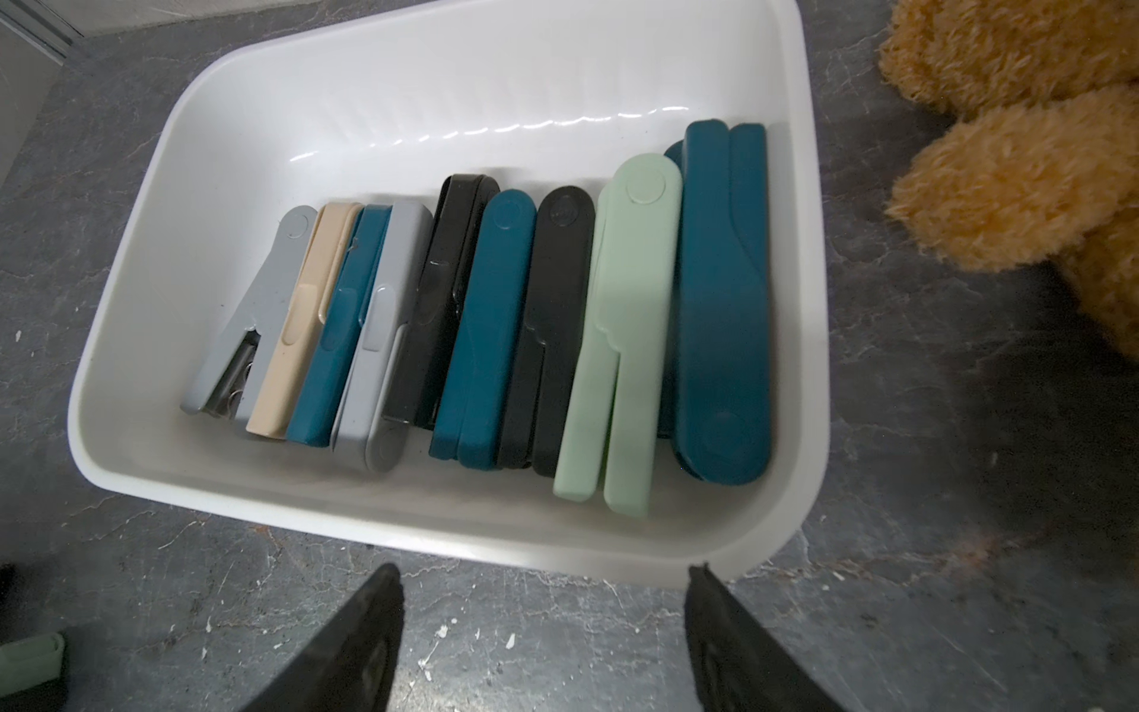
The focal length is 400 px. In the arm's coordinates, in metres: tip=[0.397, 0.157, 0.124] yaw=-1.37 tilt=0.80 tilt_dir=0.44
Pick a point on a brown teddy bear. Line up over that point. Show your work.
Brown teddy bear: pixel (1018, 191)
Spot straight below the gripper: (578, 559)
Gap right in the picture ≈ 0.145 m
Gap up in the picture ≈ 0.106 m
Picture right, in the arm's axes = (cos(yaw), sin(yaw)) = (cos(-1.37), sin(-1.37)) = (0.199, -0.980)
Picture up, in the arm's axes = (-sin(yaw), cos(yaw)) = (0.980, 0.199)
Move = gap right * picture right + gap up * picture up = 0.145 * (0.199, -0.980) + 0.106 * (0.980, 0.199) = (0.133, -0.121) m
Goal = tip + move = (0.397, 0.157) + (0.133, -0.121) = (0.530, 0.036) m
Length of the move = sqrt(0.133^2 + (-0.121)^2) = 0.180 m
Already lined up (within 0.02 m)? 0.180 >= 0.02, so no
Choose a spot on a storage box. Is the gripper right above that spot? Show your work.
Storage box: pixel (528, 92)
Spot straight below the gripper: (578, 559)
Gap right in the picture ≈ -0.032 m
Gap up in the picture ≈ 0.231 m
Picture right, in the arm's axes = (cos(yaw), sin(yaw)) = (cos(-1.37), sin(-1.37)) = (0.199, -0.980)
Picture up, in the arm's axes = (-sin(yaw), cos(yaw)) = (0.980, 0.199)
Move = gap right * picture right + gap up * picture up = -0.032 * (0.199, -0.980) + 0.231 * (0.980, 0.199) = (0.220, 0.077) m
Goal = tip + move = (0.397, 0.157) + (0.220, 0.077) = (0.617, 0.234) m
Length of the move = sqrt(0.220^2 + 0.077^2) = 0.233 m
Lined up (within 0.02 m)? 0.233 >= 0.02, so no
